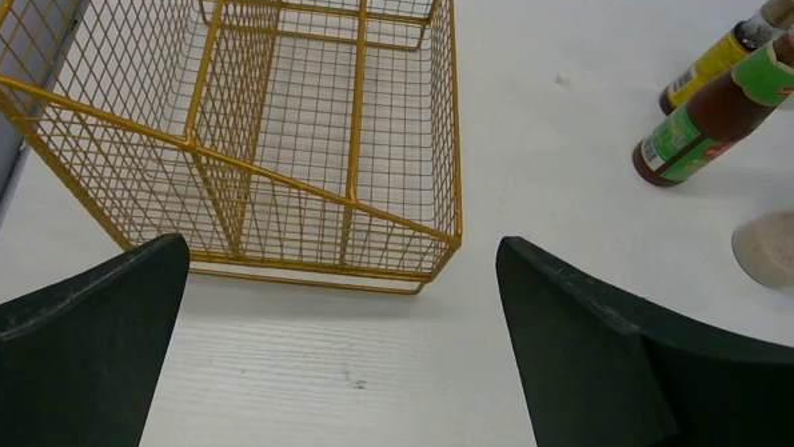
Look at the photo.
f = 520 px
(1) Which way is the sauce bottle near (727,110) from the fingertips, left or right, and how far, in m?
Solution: right 0.282 m
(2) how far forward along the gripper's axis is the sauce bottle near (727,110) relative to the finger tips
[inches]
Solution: 8.3 in
